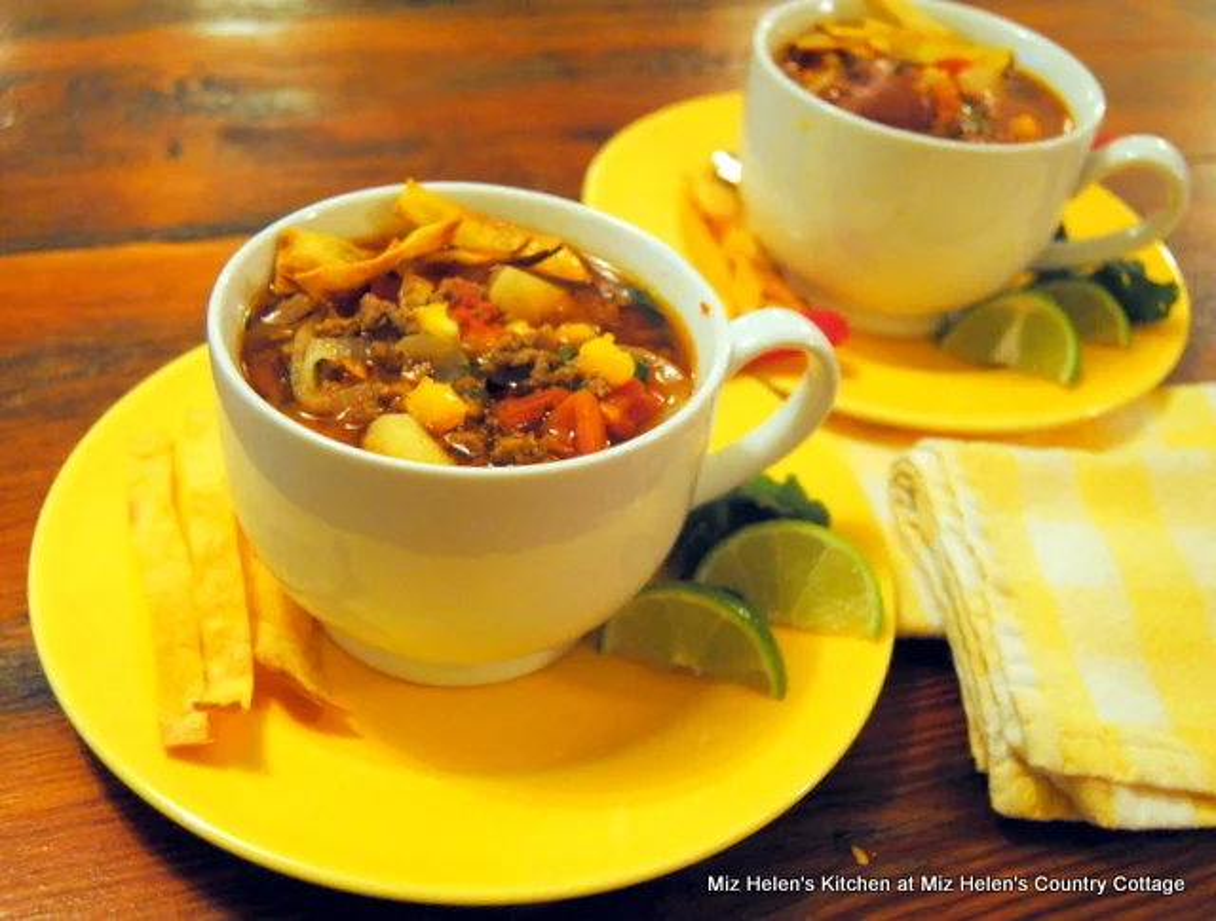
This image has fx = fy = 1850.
Operator: Has the white ceramic mug seen at (x=487, y=525) got more than 270 mm of space between it and the camera?
A. Yes
B. No
Robot: A. Yes
Operator: Has the point at (x=390, y=103) got more than 300 mm of space between it and the camera?
A. No
B. Yes
Robot: B. Yes
Operator: Has the yellow plate seen at (x=447, y=751) got more than 300 mm of space between it and the camera?
A. Yes
B. No
Robot: A. Yes
Operator: Has the fried tortilla chip seen at (x=166, y=593) got more than 280 mm of space between it and the camera?
A. Yes
B. No
Robot: A. Yes
Operator: Has the second yellow plate seen at (x=886, y=361) got more than 410 mm of space between it and the camera?
A. Yes
B. No
Robot: A. Yes
Operator: Has the lime wedge seen at (x=798, y=578) got more than 200 mm of space between it and the camera?
A. No
B. Yes
Robot: B. Yes
Operator: I'd like the distance from the camera to the point at (x=1032, y=183).
A. 590 mm
B. 938 mm
Robot: A. 590 mm
Operator: What's the 3D distance the second yellow plate seen at (x=886, y=361) to the yellow plate seen at (x=447, y=751)?
A. 240 mm
B. 98 mm
C. 376 mm
D. 153 mm
Robot: A. 240 mm
